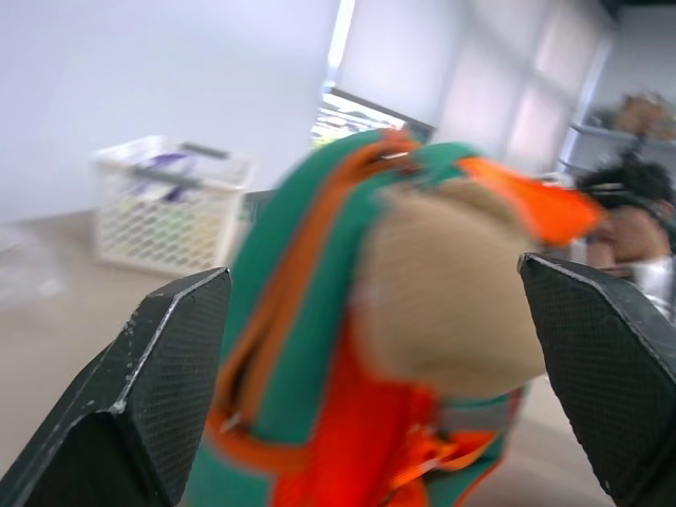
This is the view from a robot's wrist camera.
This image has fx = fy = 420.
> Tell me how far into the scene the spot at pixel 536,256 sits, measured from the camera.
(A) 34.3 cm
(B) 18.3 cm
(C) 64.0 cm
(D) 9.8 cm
D
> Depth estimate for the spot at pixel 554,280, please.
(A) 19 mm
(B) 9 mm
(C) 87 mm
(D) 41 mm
C
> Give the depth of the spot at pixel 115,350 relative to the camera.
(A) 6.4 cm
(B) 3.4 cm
A
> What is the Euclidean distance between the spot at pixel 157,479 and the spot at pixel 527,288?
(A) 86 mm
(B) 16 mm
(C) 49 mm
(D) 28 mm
A
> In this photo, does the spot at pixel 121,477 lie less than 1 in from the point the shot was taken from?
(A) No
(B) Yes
A
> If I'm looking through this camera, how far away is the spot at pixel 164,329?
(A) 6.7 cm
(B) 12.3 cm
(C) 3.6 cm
A
